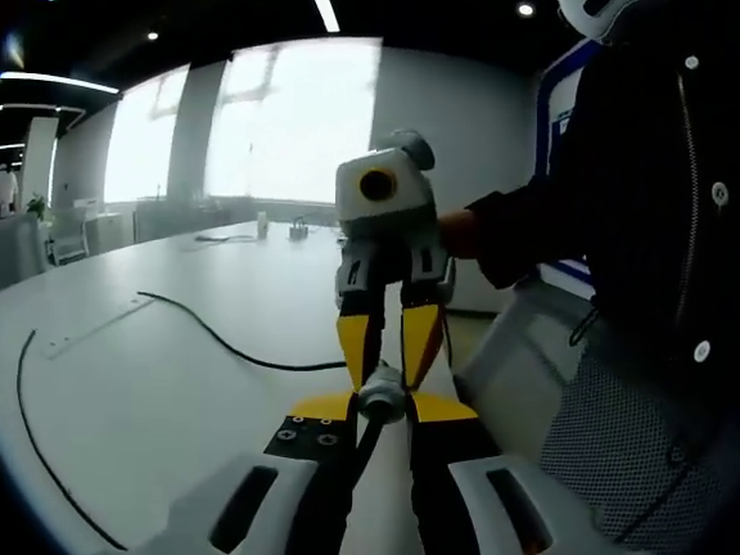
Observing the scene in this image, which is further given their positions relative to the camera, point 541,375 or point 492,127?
point 492,127

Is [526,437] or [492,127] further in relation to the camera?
[492,127]

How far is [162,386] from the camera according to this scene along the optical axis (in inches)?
9.42

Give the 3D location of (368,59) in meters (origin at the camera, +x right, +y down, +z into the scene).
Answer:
(-0.044, -2.128, 2.040)

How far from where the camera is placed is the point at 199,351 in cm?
33.0

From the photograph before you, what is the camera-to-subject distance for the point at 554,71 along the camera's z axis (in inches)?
59.99

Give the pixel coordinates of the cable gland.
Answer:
[383, 398]

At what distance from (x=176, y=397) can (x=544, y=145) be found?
2.770 metres

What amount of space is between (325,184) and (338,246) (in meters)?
1.410

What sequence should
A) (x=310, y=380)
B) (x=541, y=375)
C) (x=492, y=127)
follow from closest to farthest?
(x=541, y=375) < (x=310, y=380) < (x=492, y=127)

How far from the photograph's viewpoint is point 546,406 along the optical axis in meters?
0.197

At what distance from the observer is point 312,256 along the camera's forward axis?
1.007m

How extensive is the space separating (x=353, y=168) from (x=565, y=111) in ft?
7.917

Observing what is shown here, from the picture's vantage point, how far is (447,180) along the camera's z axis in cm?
227.5

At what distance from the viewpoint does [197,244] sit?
101.8 centimetres

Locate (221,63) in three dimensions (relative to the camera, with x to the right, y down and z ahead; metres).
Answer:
(-1.764, -2.456, 2.062)

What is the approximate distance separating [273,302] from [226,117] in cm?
289.9

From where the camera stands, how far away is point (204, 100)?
87.34 inches
